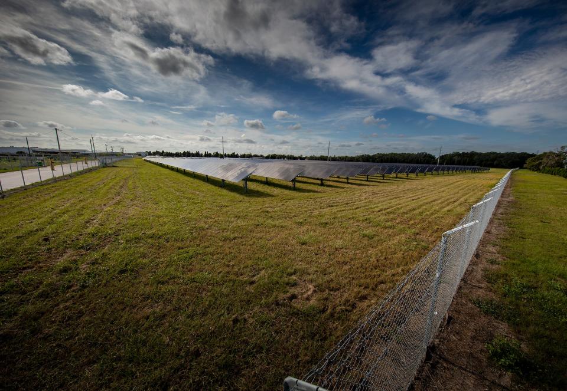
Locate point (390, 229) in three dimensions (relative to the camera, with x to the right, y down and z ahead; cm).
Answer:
(485, 152, 923)

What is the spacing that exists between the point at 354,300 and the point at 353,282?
0.71 meters

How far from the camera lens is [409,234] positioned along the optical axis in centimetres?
870

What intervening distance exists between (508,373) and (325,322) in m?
2.84

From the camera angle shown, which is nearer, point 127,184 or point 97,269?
point 97,269

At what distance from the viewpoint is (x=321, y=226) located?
9.38 meters

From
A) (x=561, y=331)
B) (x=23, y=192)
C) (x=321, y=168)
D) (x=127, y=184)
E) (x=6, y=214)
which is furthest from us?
(x=321, y=168)

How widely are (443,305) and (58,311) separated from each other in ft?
26.5

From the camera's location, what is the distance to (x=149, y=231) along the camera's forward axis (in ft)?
27.3

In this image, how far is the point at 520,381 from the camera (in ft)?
10.1

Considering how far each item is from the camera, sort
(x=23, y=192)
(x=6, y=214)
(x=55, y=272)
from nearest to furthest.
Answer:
(x=55, y=272)
(x=6, y=214)
(x=23, y=192)

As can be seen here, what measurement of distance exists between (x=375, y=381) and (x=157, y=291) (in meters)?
4.76

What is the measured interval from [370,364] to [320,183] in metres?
21.2

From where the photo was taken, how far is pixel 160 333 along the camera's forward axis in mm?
3768

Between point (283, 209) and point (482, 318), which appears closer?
point (482, 318)

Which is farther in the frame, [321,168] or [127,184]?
[321,168]

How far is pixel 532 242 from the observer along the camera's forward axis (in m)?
8.06

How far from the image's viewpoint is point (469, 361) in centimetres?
340

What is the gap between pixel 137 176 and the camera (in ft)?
91.6

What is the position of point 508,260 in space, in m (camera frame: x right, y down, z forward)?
(7.37, 2.13, 6.68)

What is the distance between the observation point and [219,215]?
10.6 meters

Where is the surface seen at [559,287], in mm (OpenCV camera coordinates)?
(7032, 2347, 5191)

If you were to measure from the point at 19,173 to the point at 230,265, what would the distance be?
3777cm
